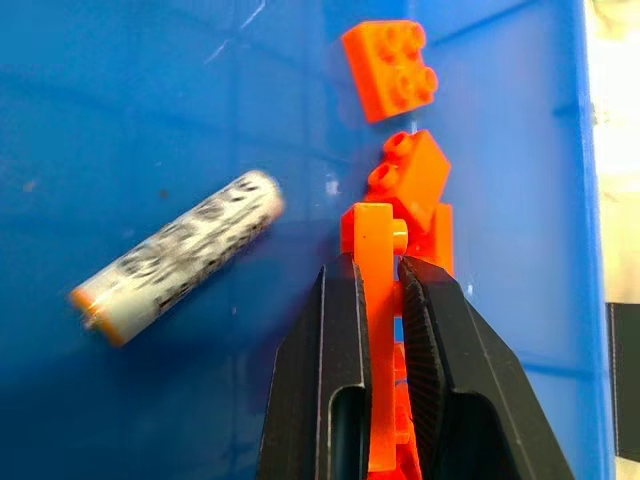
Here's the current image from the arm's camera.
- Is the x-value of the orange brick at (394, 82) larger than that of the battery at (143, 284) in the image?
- yes
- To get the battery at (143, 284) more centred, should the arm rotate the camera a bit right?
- no
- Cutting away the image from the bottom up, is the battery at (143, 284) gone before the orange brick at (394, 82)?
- yes
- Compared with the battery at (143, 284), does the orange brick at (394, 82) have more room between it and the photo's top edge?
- no
